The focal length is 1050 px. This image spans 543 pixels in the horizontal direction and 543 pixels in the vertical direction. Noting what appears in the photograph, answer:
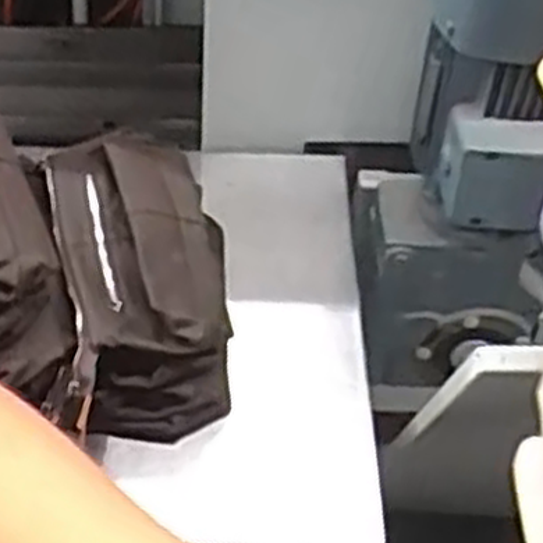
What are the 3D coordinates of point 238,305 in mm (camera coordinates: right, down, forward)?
(-31, 32, 976)

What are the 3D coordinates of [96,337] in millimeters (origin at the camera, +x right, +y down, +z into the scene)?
(-131, 50, 778)

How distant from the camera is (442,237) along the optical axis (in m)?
1.015

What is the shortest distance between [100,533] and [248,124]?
0.927m

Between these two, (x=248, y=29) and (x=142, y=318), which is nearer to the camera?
(x=142, y=318)

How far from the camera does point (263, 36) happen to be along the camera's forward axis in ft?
3.702

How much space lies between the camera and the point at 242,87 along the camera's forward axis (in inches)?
46.24

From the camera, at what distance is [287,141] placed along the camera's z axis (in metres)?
1.185

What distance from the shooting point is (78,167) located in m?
0.907

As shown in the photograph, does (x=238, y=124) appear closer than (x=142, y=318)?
No

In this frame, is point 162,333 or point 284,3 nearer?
point 162,333

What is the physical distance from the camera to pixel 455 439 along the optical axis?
1.138 metres

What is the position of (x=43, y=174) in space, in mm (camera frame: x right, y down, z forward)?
(-206, -88, 936)

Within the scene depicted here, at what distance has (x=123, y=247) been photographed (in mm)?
852

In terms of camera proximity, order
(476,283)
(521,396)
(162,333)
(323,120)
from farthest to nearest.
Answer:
(323,120) → (476,283) → (521,396) → (162,333)

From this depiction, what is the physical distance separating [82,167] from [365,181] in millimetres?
369

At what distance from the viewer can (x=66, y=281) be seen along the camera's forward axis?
809mm

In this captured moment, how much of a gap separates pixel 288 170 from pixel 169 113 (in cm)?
58.3

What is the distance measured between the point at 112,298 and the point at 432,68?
1.111 ft

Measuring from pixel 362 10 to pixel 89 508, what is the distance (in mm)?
820

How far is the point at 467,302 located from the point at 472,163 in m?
0.212

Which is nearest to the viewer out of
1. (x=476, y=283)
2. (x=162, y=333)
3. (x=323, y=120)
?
(x=162, y=333)

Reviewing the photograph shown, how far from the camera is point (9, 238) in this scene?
29.79 inches
